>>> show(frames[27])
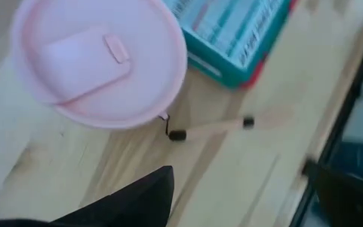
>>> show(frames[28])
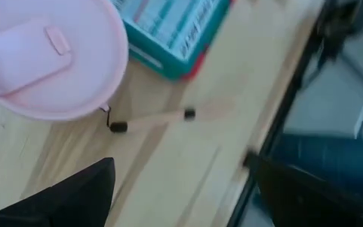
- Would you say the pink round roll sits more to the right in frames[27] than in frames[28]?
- yes
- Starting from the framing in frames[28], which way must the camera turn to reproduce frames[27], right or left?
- left
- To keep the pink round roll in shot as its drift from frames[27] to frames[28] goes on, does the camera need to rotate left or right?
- left
